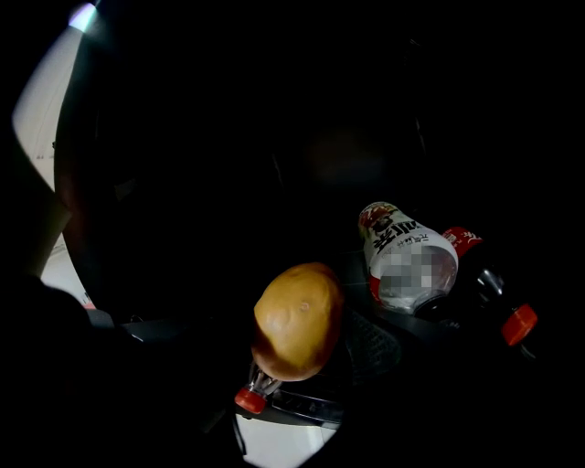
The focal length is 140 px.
Let me know the depth of pixel (316, 166). [cm] Answer in JSON. -> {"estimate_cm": 24.6}
what is distance of pixel (393, 271) to the camera
[cm] Answer in JSON. -> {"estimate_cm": 9.5}
Work out which of pixel (390, 287) and pixel (272, 335) is closer to the camera. Answer in JSON. -> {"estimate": "pixel (272, 335)"}
